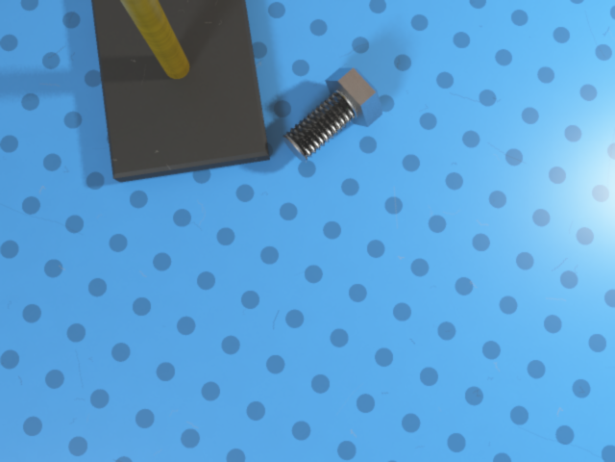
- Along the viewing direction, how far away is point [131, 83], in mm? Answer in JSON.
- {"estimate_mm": 280}
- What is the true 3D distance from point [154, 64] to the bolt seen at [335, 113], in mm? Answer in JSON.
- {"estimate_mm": 106}
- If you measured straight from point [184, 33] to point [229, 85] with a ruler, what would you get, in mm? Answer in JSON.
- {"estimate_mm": 40}
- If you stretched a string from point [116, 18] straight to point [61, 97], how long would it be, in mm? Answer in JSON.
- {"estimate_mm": 56}
